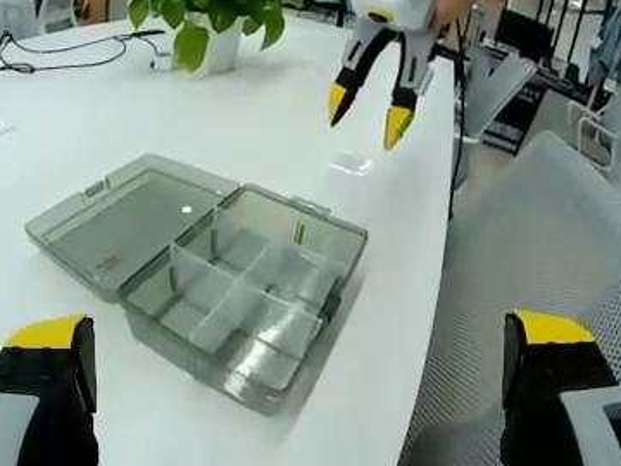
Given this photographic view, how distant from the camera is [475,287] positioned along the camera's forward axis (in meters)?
0.306

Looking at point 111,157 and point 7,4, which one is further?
point 7,4

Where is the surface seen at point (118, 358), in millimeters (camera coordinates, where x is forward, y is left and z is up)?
(205, 122, -88)

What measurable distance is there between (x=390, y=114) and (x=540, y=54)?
343.6cm

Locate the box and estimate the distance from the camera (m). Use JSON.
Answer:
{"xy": [228, 277], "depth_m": 0.221}

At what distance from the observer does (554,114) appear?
2324 mm

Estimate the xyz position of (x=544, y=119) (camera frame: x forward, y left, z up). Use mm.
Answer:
(2419, -1927, 817)

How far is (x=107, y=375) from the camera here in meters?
0.194

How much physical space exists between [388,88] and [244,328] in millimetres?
745

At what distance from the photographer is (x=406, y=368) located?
9.77 inches

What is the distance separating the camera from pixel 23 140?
352mm

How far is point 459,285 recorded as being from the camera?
324mm

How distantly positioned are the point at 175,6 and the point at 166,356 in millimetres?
601

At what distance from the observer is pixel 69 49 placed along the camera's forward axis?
0.670 meters

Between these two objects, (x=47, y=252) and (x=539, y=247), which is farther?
(x=539, y=247)

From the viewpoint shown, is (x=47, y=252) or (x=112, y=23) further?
(x=112, y=23)

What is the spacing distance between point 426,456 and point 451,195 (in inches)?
14.98

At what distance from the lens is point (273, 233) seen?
0.324 metres
